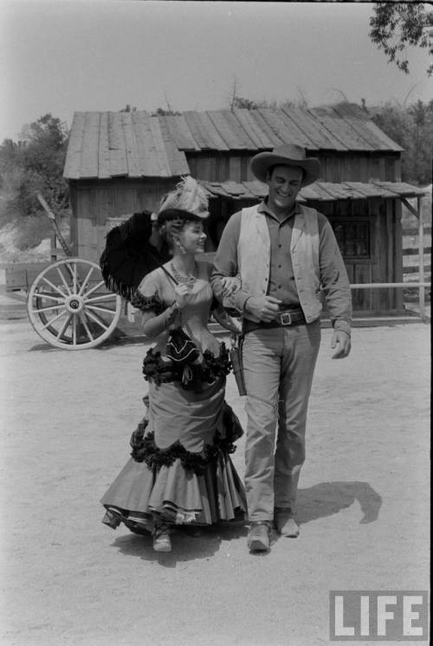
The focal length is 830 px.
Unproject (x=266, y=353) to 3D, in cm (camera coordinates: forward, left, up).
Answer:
(397, -24, -15)

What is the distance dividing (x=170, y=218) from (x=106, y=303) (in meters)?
8.71

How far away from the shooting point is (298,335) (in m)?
3.99

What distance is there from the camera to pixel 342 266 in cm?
413

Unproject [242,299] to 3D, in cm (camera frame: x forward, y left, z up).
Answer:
(394, -13, 11)

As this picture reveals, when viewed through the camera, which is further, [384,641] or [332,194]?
[332,194]

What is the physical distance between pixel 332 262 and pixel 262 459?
1019 mm

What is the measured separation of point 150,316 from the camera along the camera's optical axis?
12.7 feet

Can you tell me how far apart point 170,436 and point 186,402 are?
17cm

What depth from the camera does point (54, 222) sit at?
12.5 m

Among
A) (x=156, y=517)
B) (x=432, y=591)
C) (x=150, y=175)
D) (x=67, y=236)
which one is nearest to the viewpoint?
(x=432, y=591)

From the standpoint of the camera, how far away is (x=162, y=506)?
3762 mm

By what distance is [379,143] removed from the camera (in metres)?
14.9

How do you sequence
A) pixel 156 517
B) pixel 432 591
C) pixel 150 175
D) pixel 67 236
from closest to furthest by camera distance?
pixel 432 591 < pixel 156 517 < pixel 150 175 < pixel 67 236

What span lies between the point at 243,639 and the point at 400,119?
3222 centimetres

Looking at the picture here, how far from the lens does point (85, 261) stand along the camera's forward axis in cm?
1165

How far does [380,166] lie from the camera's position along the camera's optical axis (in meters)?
14.9

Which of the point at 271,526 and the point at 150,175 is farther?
the point at 150,175

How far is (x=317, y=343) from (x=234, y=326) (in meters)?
0.42

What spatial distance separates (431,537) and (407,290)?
65.6 feet

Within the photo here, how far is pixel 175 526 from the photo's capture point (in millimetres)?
4168

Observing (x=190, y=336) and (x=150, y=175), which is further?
(x=150, y=175)

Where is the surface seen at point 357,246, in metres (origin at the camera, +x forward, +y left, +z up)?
(15.05, -2.55, 1.39)
